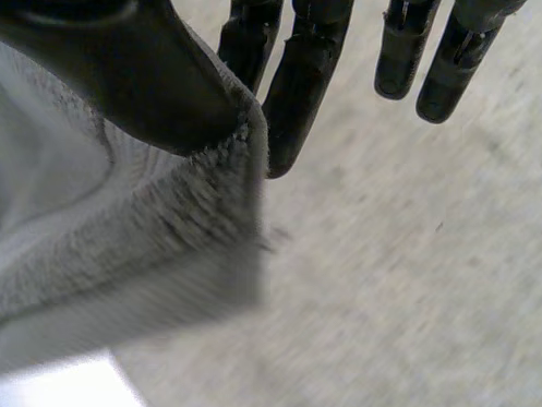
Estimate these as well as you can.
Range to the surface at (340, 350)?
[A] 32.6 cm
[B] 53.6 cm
[B] 53.6 cm
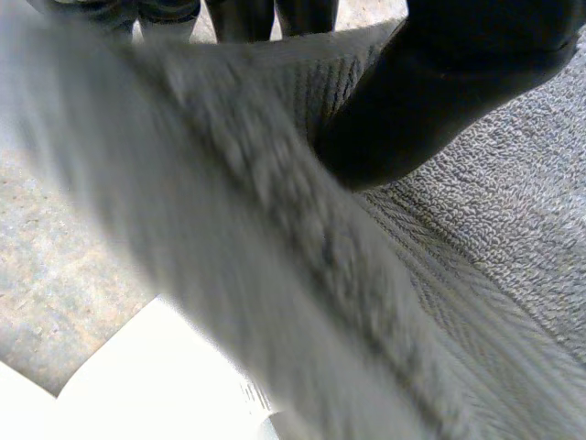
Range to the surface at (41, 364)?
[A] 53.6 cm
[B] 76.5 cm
[A] 53.6 cm
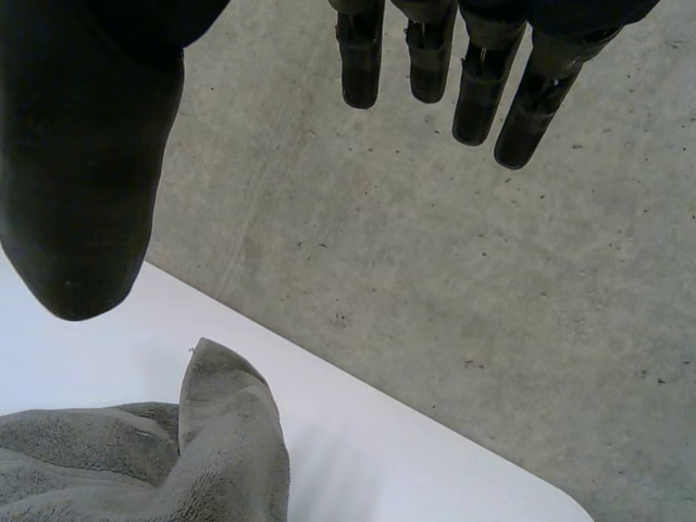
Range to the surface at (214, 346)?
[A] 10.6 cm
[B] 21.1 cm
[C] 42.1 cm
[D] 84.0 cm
[C] 42.1 cm
